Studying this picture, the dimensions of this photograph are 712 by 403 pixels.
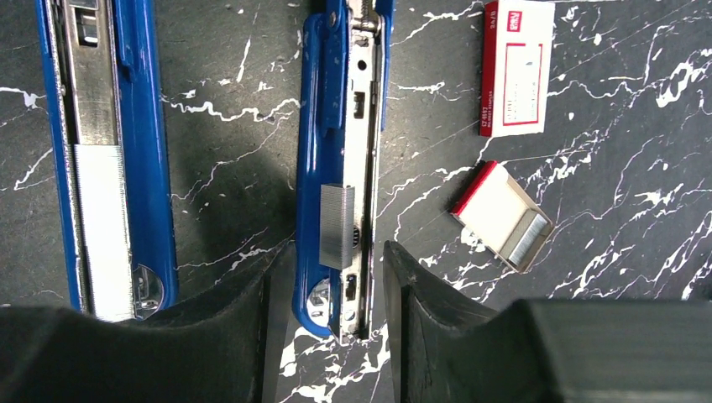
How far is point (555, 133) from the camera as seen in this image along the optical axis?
231 millimetres

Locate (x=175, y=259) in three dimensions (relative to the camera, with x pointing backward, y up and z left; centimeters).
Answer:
(-15.6, -2.3, 7.8)

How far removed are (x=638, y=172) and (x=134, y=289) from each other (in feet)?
1.10

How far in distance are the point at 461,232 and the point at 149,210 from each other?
16.4 cm

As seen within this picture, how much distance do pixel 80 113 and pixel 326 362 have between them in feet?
0.53

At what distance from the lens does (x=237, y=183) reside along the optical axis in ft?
0.53

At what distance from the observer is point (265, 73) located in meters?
0.15

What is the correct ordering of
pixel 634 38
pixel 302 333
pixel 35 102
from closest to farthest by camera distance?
pixel 35 102 → pixel 302 333 → pixel 634 38

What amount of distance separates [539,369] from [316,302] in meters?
0.14

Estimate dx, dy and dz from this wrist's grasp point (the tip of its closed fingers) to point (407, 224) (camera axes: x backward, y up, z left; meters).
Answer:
(-0.053, 0.007, -0.036)

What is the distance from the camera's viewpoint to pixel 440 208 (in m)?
0.21

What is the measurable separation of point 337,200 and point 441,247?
0.307 ft

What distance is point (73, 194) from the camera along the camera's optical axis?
0.11 m

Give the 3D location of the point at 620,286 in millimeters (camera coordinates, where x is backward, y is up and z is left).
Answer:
(-305, -69, -223)

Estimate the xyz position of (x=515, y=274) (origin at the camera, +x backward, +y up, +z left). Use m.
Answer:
(-0.247, -0.047, -0.108)

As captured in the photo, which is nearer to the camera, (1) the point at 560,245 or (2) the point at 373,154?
(2) the point at 373,154

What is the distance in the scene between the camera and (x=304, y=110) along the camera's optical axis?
0.16 meters

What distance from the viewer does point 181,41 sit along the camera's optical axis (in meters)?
0.14

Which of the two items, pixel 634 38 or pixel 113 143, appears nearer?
pixel 113 143

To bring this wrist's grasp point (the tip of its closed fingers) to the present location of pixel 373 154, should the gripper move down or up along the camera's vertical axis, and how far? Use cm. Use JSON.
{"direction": "up", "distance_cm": 3.9}

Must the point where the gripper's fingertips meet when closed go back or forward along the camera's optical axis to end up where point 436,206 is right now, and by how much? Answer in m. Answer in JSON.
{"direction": "forward", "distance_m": 0.058}

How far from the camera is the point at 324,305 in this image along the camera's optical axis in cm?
16.5

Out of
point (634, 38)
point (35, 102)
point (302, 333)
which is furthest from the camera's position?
point (634, 38)

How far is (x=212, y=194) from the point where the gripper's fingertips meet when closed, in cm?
6.0

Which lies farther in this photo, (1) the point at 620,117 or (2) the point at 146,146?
(1) the point at 620,117

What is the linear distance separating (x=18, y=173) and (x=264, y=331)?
0.366 feet

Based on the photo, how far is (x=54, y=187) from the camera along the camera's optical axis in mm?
134
